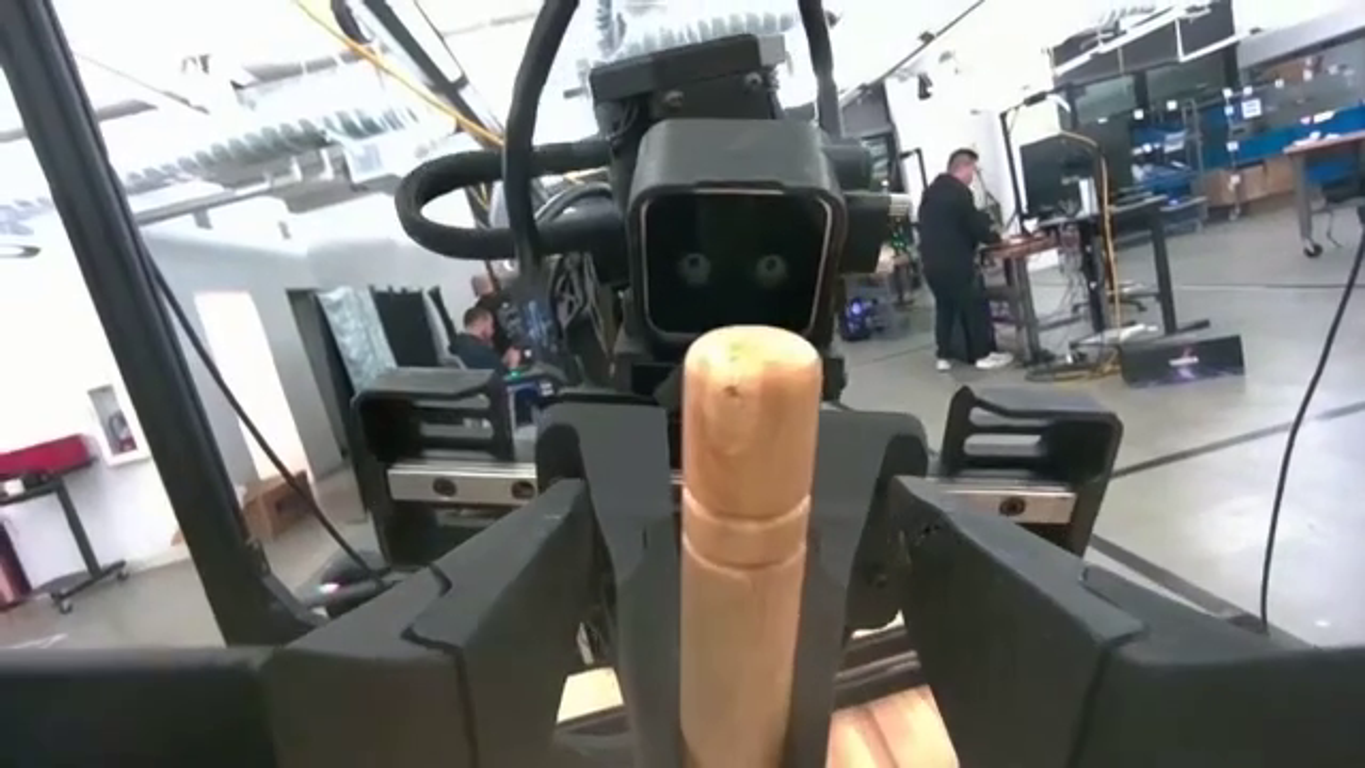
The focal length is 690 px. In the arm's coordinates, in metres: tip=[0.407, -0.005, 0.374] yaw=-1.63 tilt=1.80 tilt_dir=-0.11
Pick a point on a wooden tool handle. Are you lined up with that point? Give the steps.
Wooden tool handle: pixel (751, 370)
Spot straight below the gripper: (782, 680)
Error right in the picture ≈ 0.004 m
Error up in the picture ≈ -0.028 m (measured in the arm's xy plane; from this camera angle, the point appears above the landing spot)
Picture right, in the arm's axes = (cos(yaw), sin(yaw)) = (cos(-1.63), sin(-1.63)) = (-0.059, -0.998)
Picture up, in the arm's axes = (-sin(yaw), cos(yaw)) = (0.998, -0.059)
Move = error right · picture right + error up · picture up = 0.004 · (-0.059, -0.998) + (-0.028) · (0.998, -0.059) = (-0.028, -0.002) m
New position = tip + move = (0.407, -0.005) + (-0.028, -0.002) = (0.379, -0.007) m
Length of the move = √((-0.028)² + (-0.002)²) = 0.028 m
Lined up (within 0.02 m)? 0.028 ≥ 0.02, so no
